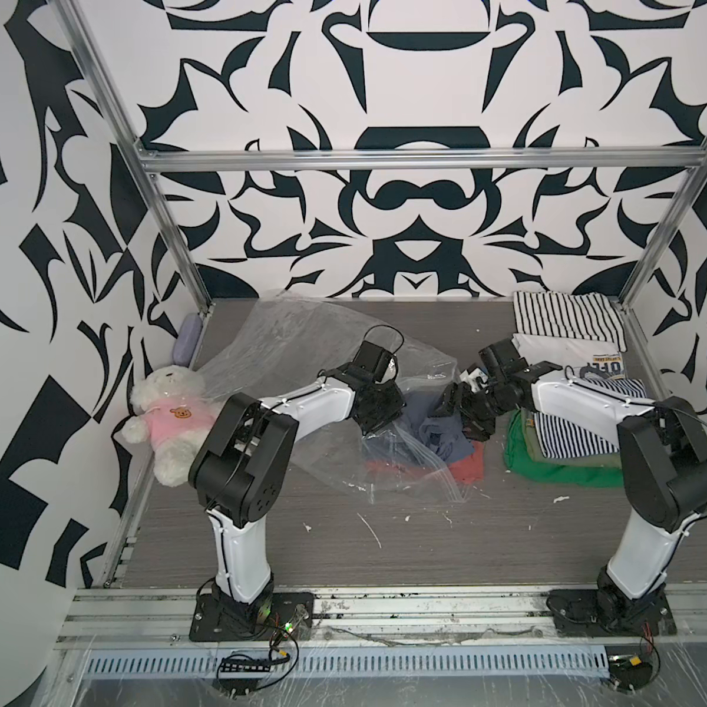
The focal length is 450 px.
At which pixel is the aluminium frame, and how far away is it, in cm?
(621, 644), 73.5 cm
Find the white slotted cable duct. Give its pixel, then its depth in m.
(303, 661), 0.714 m
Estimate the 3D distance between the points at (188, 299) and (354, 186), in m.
0.562
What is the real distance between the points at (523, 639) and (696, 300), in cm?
79.3
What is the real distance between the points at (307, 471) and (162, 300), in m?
0.565
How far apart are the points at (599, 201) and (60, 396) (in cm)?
116.6
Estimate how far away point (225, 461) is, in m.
0.517
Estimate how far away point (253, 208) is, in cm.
105.2
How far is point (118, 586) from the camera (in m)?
0.791
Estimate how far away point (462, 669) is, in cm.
71.0
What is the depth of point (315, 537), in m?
0.839
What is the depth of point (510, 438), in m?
0.951
